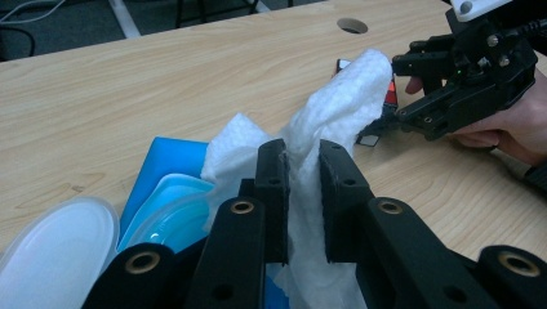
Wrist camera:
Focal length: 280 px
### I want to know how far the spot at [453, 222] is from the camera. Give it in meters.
Roughly 0.239 m

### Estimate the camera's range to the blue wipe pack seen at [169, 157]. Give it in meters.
Roughly 0.169 m

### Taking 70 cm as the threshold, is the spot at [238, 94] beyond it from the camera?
No

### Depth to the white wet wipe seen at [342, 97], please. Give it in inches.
Roughly 4.2 in

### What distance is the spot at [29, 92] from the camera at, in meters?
Roughly 0.281 m

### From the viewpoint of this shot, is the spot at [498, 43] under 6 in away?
No

